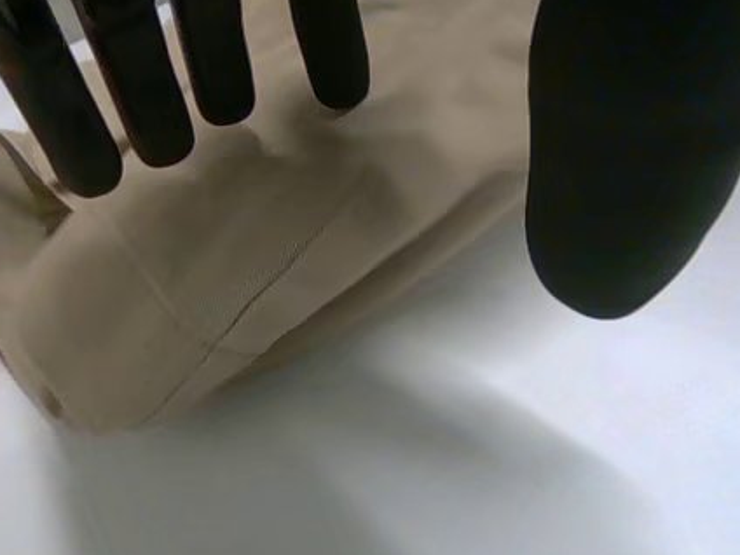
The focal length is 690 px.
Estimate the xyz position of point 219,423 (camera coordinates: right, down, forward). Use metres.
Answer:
(-0.039, 0.038, 0.176)

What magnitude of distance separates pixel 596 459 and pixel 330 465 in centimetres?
5.8

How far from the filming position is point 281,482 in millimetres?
160

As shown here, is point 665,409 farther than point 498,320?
No

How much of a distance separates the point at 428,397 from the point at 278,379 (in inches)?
1.61

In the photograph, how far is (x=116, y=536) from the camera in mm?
156

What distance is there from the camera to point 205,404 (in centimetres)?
18.2

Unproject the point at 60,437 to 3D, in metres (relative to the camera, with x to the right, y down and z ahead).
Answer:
(-0.084, 0.044, 0.181)

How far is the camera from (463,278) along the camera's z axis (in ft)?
0.660

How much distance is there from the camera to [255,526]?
6.00 inches

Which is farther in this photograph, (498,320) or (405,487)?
(498,320)

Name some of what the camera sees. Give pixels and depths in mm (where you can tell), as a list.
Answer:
- garment (274, 259)
- table (534, 522): 143 mm

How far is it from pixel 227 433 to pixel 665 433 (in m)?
0.101

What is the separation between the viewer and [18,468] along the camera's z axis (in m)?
0.175

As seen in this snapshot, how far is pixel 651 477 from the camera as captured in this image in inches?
5.77

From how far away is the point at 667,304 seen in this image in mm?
181

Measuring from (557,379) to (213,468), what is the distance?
85 mm
